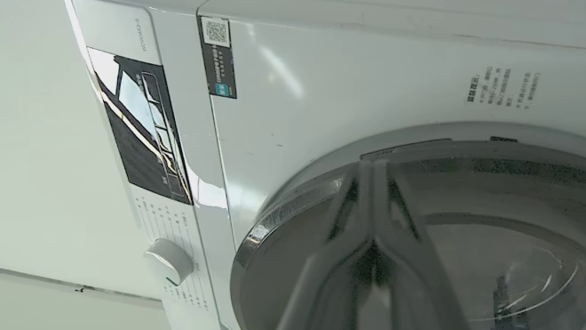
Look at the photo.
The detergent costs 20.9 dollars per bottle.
<question>Find the distance between the spot at (64, 205) and the camera. (in meters) Digits only.</question>
<answer>1.558</answer>
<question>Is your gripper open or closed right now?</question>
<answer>Closed</answer>
<question>What's the camera's distance to the washing machine door @ (558, 297) in meters? Digits only.</question>
<answer>0.464</answer>
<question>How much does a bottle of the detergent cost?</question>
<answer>20.9 dollars</answer>
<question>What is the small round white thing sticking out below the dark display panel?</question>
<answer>It is a control knob.</answer>
<question>What's the camera's distance to the spot at (474, 185) in meters? Digits only.</question>
<answer>0.300</answer>
<question>which of the spot at (352, 20) and the spot at (116, 257) does the camera see from farther away</question>
<answer>spot at (116, 257)</answer>
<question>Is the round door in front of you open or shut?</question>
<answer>Shut</answer>
